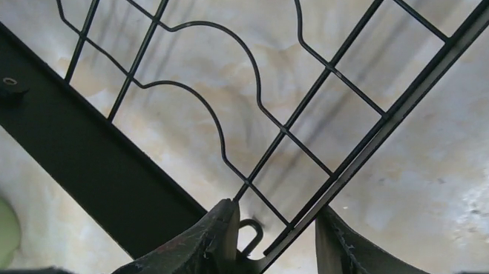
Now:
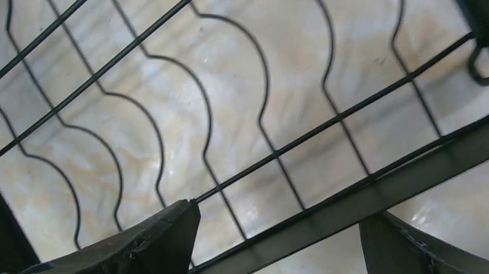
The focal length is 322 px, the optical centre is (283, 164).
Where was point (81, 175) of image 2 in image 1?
[215, 97]
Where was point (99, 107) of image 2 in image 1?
[220, 6]
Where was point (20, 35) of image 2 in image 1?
out of view
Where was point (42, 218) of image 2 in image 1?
[182, 162]
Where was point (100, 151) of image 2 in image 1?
[232, 59]
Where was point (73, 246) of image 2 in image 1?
[223, 183]
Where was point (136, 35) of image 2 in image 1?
out of view
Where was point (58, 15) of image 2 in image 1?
out of view
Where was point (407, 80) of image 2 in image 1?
out of view
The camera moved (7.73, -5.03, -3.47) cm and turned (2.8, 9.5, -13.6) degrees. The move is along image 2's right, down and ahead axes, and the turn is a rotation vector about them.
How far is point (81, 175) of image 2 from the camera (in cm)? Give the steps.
In image 1: (215, 97)
Lens distortion: small
With the camera's turn undone = (215, 97) rotated by (-2.8, -9.5, 13.6) degrees = (175, 89)
Parallax in x = 175 - 81 = 94 px
Pixels from centre = 175 - 283 = -108 px
Depth = (focal length × move right - pixels from centre × move ahead) / parallax = (322 × 7.73 - (-108) × (-3.47)) / 94 = (2489.06 - 374.76) / 94 = 2114.3 / 94 = 22.5 cm
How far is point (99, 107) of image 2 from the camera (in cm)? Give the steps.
In image 1: (220, 6)
Lens distortion: small
With the camera's turn undone = (220, 6) rotated by (-2.8, -9.5, 13.6) degrees = (203, 3)
Parallax in x = 203 - 99 = 104 px
Pixels from centre = 203 - 283 = -80 px
Depth = (focal length × move right - pixels from centre × move ahead) / parallax = (322 × 7.73 - (-80) × (-3.47)) / 104 = (2489.06 - 277.6) / 104 = 2211.46 / 104 = 21.3 cm
